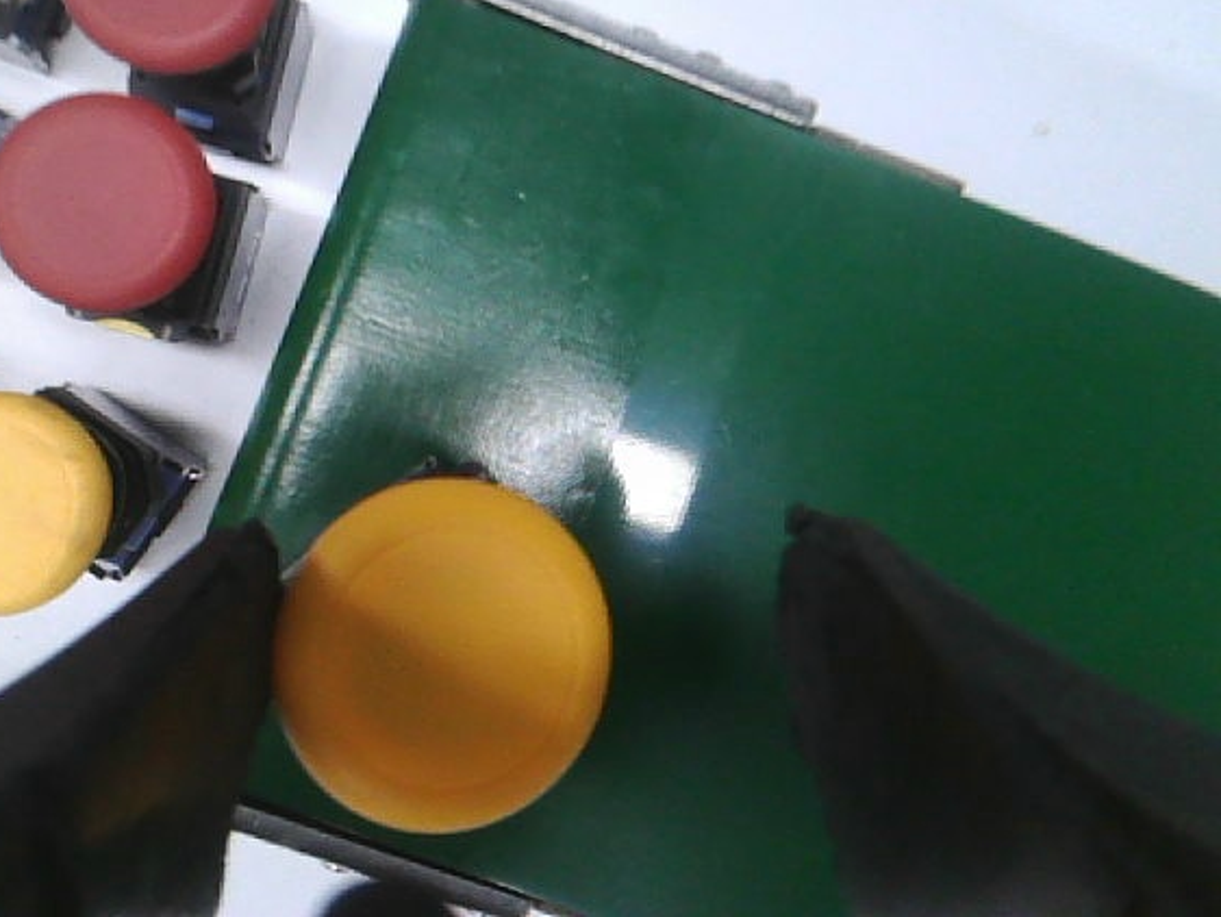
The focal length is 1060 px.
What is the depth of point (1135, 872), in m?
0.064
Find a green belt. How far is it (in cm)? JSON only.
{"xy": [874, 440], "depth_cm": 20.3}
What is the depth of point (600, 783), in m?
0.195
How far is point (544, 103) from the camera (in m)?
0.200
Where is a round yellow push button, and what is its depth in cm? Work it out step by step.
Location: (439, 681)
Opposite edges: (443, 476), (443, 833)
Span in pixels = 833 − 476 = 357 px
Actual span ≈ 4.0 cm
Distance from the camera = focal length × actual span / span in pixels = 1060 × 4.0 / 357 = 11.9 cm
